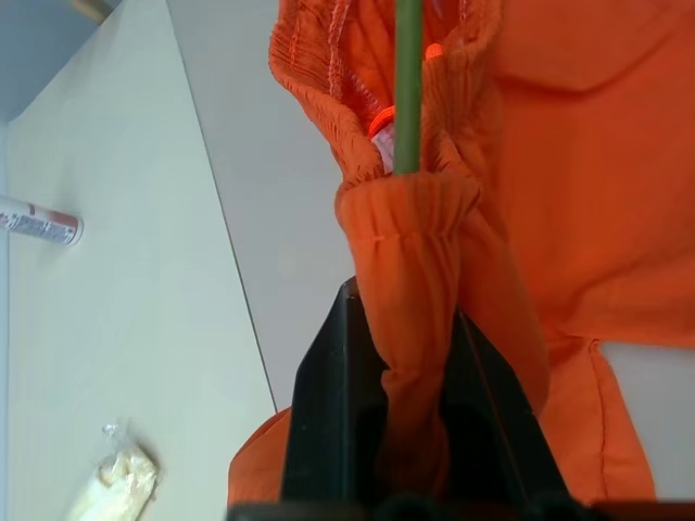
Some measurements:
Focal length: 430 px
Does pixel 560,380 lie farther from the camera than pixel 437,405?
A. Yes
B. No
A.
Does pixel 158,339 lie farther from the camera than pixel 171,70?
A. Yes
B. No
B.
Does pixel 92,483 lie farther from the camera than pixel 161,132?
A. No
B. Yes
A.
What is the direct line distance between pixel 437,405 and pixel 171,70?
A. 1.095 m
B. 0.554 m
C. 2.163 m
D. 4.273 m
B.
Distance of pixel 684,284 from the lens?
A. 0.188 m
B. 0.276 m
A.
